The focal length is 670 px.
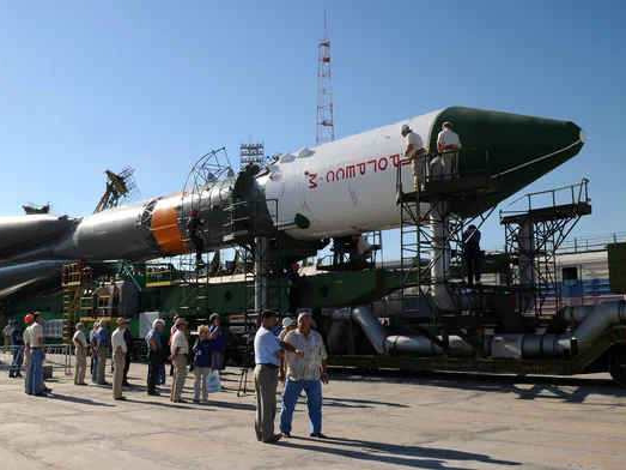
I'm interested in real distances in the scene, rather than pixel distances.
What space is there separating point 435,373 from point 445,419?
7135 millimetres

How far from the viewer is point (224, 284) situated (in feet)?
66.7

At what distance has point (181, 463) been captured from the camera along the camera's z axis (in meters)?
6.61

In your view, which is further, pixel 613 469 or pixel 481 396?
pixel 481 396

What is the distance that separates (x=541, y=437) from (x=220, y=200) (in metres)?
13.9

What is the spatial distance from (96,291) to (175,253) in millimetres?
3527

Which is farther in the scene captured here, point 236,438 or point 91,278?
point 91,278

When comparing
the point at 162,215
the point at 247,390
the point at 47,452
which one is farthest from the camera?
the point at 162,215

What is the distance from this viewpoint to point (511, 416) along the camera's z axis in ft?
31.8

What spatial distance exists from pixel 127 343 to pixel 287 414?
734cm

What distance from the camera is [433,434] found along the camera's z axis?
325 inches

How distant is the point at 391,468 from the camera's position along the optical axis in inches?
251

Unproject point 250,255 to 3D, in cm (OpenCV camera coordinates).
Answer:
(-184, 62, 1976)

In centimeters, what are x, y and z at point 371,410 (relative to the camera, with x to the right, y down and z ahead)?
(92, 276, 1056)

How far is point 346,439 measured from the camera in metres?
7.97

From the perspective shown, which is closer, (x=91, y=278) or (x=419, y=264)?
(x=419, y=264)

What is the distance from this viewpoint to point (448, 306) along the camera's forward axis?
14226 mm

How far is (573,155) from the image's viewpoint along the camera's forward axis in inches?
554

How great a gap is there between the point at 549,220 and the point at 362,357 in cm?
551

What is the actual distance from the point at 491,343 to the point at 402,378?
243 centimetres

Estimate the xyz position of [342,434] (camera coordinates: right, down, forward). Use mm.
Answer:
(372, 2480, 8330)

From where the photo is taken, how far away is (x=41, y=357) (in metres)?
13.5

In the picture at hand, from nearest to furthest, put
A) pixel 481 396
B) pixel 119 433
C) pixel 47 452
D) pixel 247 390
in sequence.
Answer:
pixel 47 452 → pixel 119 433 → pixel 481 396 → pixel 247 390
